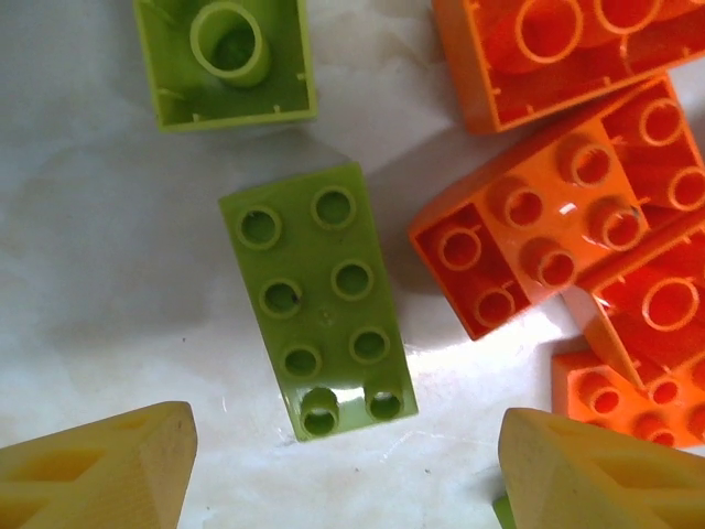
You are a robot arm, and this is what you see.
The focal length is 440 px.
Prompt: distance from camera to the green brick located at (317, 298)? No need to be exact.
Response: 10cm

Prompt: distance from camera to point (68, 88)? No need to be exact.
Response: 10cm

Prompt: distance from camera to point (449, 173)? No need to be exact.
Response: 11cm

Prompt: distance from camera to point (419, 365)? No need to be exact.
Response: 13cm

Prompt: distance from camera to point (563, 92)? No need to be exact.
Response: 9cm

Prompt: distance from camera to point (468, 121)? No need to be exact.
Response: 10cm

